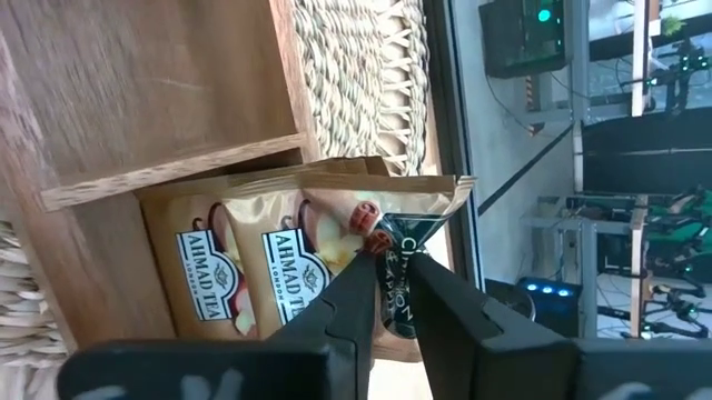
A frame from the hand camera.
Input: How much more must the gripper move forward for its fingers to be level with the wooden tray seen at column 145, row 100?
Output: 3.0 centimeters
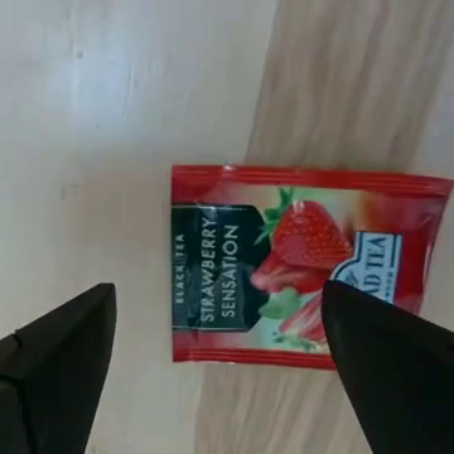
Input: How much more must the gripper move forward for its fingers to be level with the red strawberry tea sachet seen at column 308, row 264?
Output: 1.7 centimeters
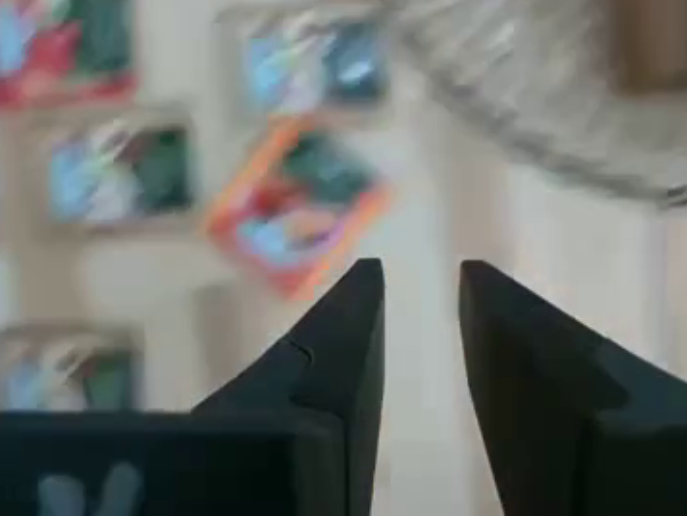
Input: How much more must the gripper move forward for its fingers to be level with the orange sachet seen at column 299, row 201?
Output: 19.6 centimeters
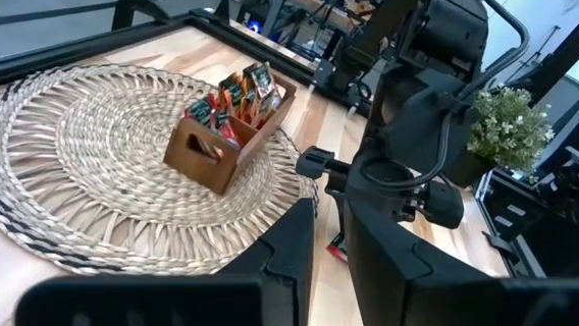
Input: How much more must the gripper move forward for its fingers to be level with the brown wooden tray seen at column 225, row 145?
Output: 23.1 centimeters
